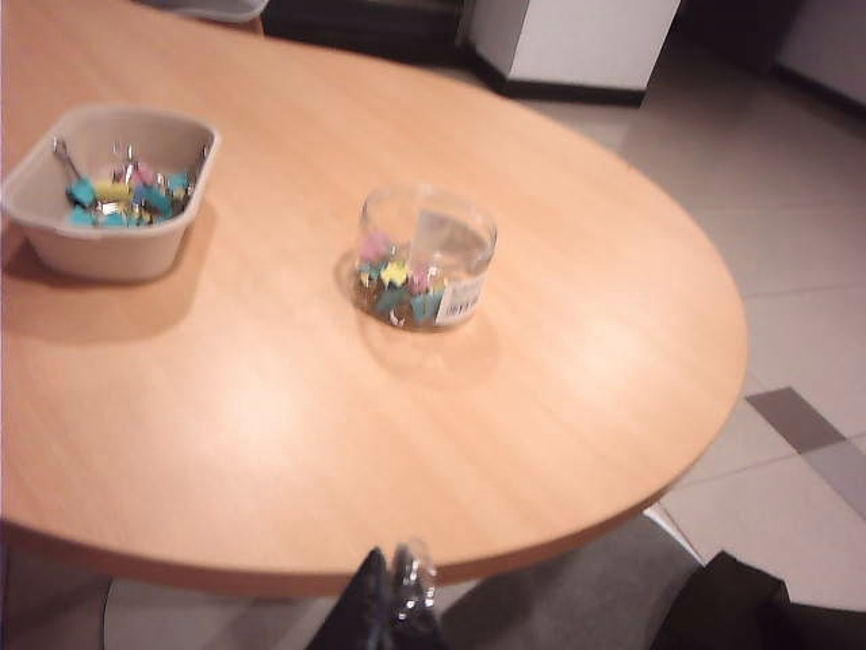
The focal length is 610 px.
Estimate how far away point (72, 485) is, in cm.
29.6
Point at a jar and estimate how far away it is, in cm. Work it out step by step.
Pixel: (426, 259)
Edge pixels: (358, 242), (485, 274)
Apparent size = √((485 − 358)² + (274 − 242)²) = 131 px
Actual size ≈ 9.2 cm
Distance = focal length × actual size ÷ apparent size = 610 × 9.2 ÷ 131 = 42.8 cm
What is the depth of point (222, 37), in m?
0.837
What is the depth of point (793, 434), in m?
1.594
